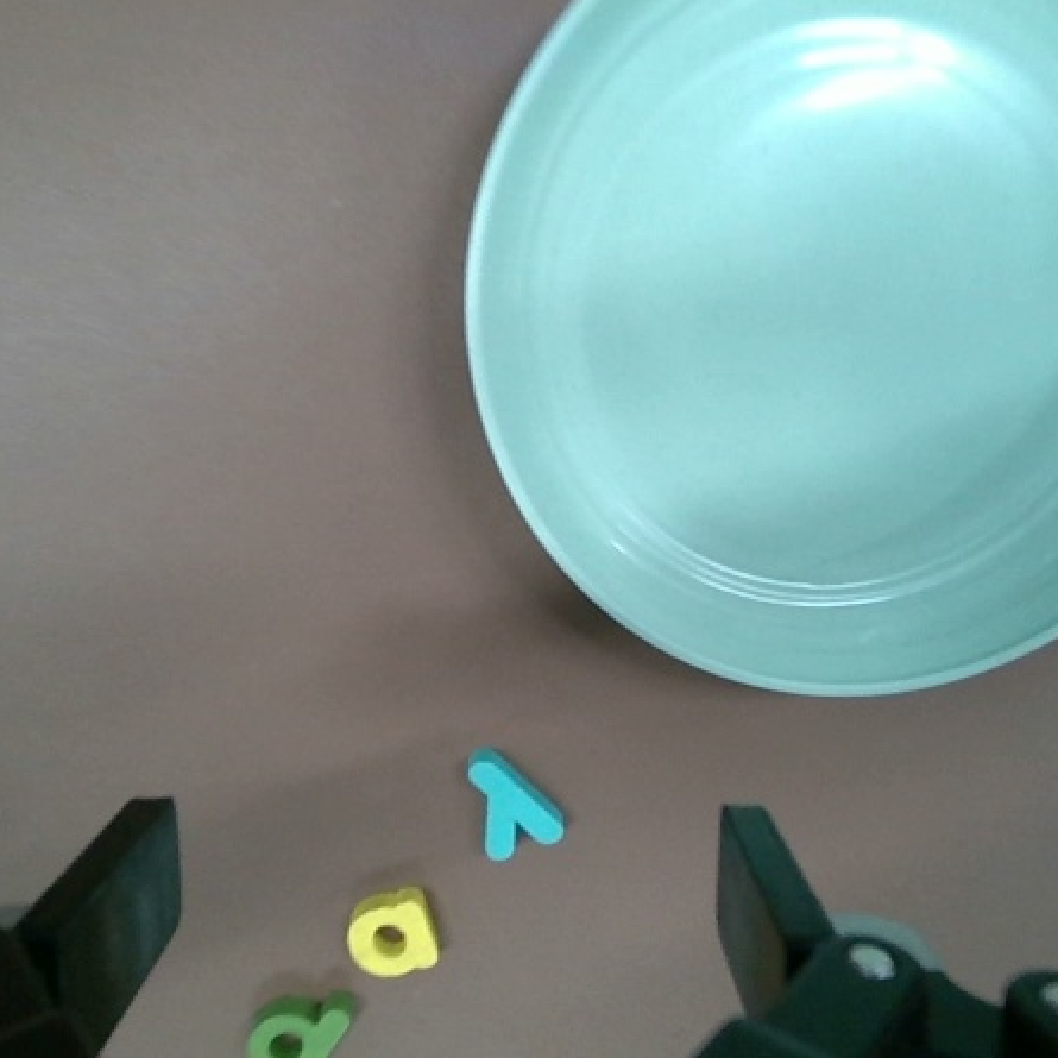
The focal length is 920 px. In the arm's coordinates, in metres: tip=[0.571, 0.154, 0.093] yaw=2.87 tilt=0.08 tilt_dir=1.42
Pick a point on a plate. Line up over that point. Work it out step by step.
Plate: pixel (873, 236)
Where the gripper would land: (471, 634)
Error right in the picture ≈ 0.104 m
Error up in the picture ≈ 0.108 m
Picture right, in the arm's axes = (cos(yaw), sin(yaw)) = (cos(2.87), sin(2.87)) = (-0.963, 0.268)
Picture up, in the arm's axes = (-sin(yaw), cos(yaw)) = (-0.268, -0.963)
Move = error right × picture right + error up × picture up = 0.104 × (-0.963, 0.268) + 0.108 × (-0.268, -0.963) = (-0.129, -0.076) m
Target = tip + move = (0.571, 0.154) + (-0.129, -0.076) = (0.442, 0.078) m
Length of the move = √((-0.129)² + (-0.076)²) = 0.150 m
Lined up before moving (within 0.02 m)? 0.150 ≥ 0.02, so no
